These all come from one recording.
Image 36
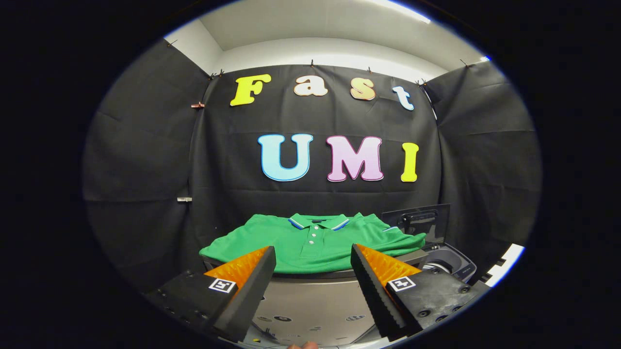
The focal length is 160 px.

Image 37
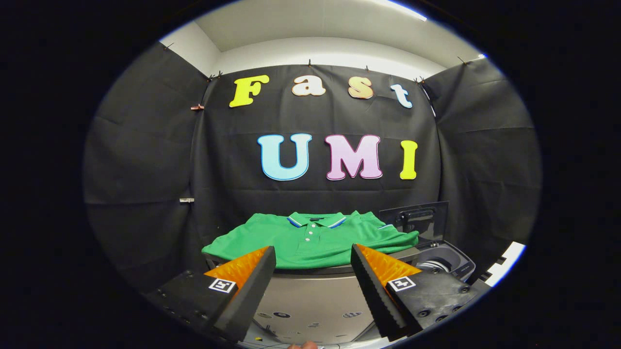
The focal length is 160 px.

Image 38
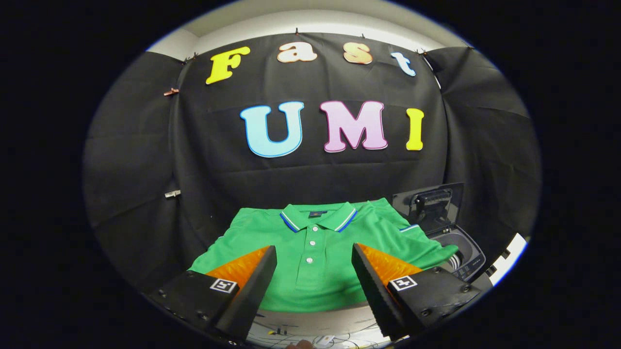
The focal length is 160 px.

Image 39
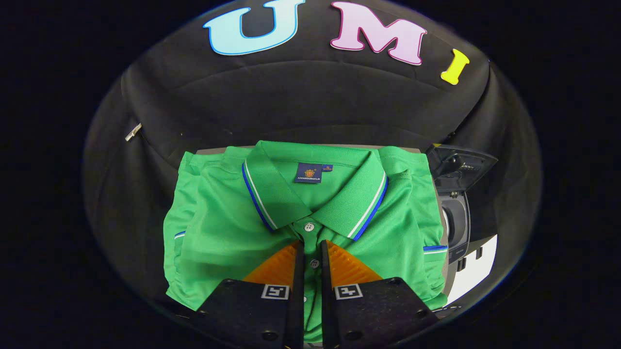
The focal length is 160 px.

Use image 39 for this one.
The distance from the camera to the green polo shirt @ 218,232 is 139 millimetres.
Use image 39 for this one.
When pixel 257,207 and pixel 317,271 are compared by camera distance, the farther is pixel 257,207.
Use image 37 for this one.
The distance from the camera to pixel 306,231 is 345 millimetres.
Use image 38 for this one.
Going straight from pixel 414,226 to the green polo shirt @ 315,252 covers 178 millimetres.
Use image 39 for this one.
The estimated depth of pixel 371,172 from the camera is 180 millimetres.
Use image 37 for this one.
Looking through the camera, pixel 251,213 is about 927 millimetres away.
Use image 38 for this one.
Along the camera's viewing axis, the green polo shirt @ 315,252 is 217 millimetres out.
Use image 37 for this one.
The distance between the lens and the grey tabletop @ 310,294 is 199 millimetres.
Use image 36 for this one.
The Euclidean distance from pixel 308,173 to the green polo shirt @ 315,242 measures 691 millimetres.
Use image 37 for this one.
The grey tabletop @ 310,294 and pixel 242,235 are 190 millimetres apart.
